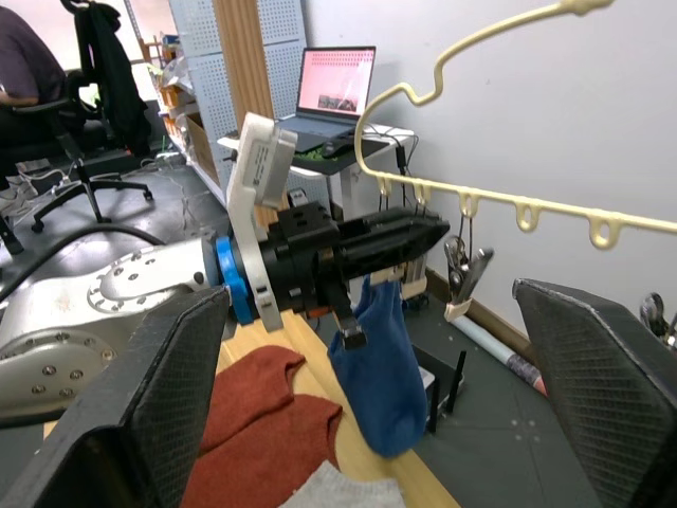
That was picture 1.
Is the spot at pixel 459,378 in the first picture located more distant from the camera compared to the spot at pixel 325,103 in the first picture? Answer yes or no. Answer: No
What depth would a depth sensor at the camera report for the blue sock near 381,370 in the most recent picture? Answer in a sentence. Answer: The camera sees the blue sock near 381,370 in the most recent picture at a depth of 32.9 cm.
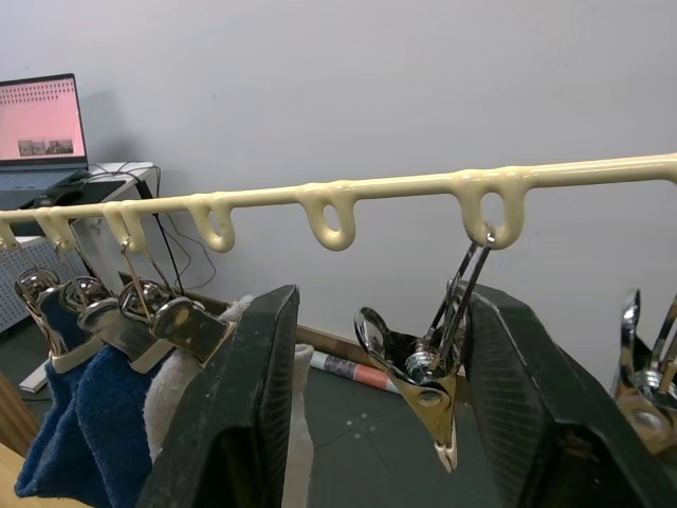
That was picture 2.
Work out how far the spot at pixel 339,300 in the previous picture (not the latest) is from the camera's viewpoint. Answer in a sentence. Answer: The distance between the camera and the spot at pixel 339,300 in the previous picture (not the latest) comes out to 22.9 cm.
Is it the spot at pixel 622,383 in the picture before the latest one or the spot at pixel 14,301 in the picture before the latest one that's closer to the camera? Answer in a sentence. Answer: When the spot at pixel 622,383 in the picture before the latest one and the spot at pixel 14,301 in the picture before the latest one are compared by distance to the camera, the closer is the spot at pixel 622,383 in the picture before the latest one.
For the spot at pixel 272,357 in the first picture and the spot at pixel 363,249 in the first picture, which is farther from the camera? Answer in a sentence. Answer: From the camera's viewpoint, the farther of the spot at pixel 272,357 in the first picture and the spot at pixel 363,249 in the first picture is the spot at pixel 272,357 in the first picture.
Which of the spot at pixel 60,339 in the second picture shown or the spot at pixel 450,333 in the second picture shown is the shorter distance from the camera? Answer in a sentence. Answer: In the depth comparison of the spot at pixel 60,339 in the second picture shown and the spot at pixel 450,333 in the second picture shown, the closer one is the spot at pixel 450,333 in the second picture shown.
